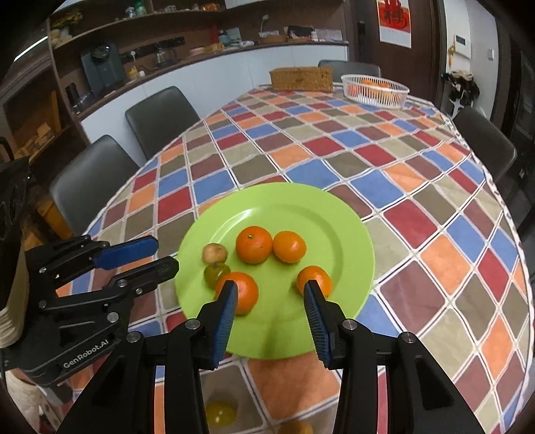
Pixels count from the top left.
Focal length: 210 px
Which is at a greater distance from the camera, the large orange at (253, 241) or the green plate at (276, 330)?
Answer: the large orange
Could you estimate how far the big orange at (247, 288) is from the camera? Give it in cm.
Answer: approximately 17.8 cm
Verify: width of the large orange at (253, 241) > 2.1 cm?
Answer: yes
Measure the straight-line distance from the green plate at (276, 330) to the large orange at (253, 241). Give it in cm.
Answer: approximately 8.9 cm
